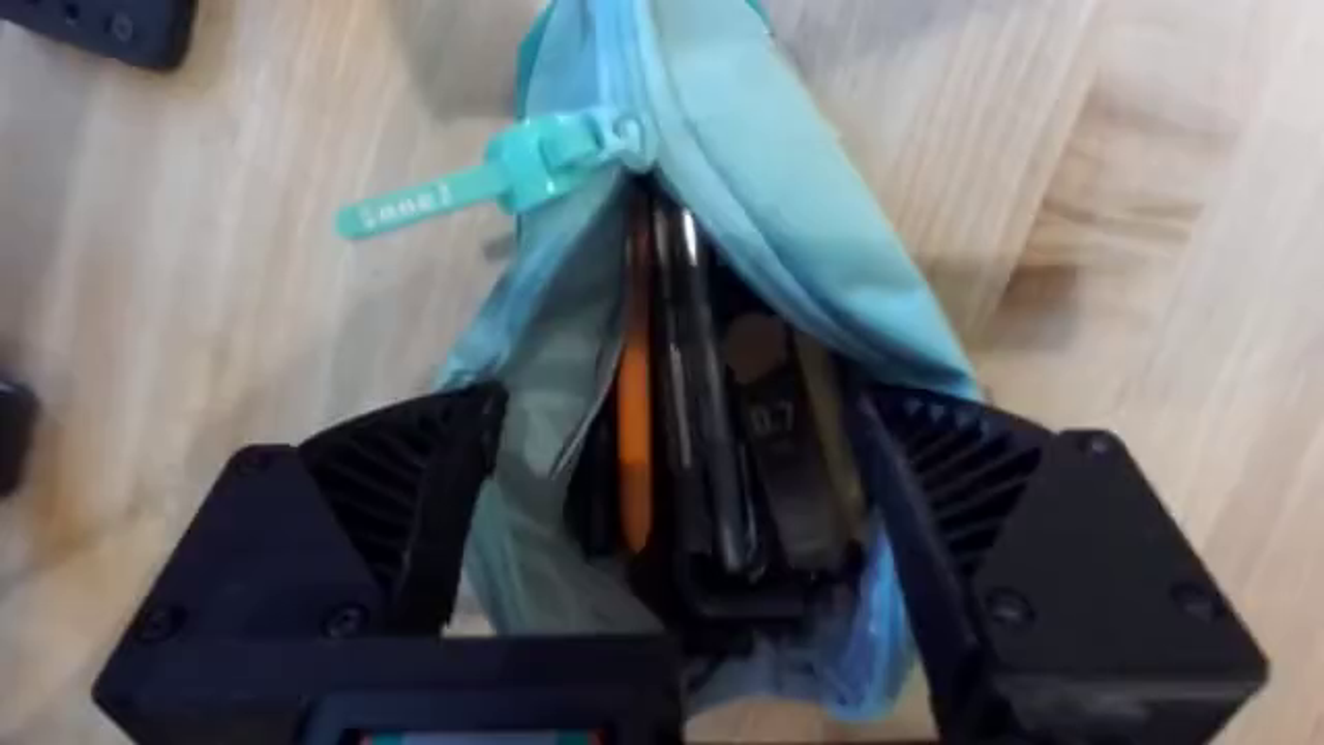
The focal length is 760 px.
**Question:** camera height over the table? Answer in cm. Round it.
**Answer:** About 26 centimetres.

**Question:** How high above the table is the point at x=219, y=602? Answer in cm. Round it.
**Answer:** About 18 centimetres.

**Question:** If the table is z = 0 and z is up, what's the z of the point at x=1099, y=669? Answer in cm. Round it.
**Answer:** About 18 centimetres.

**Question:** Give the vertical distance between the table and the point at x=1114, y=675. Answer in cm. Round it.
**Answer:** About 18 centimetres.

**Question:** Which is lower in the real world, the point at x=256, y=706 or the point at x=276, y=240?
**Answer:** The point at x=276, y=240.

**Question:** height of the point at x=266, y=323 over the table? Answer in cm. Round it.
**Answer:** About 0 centimetres.

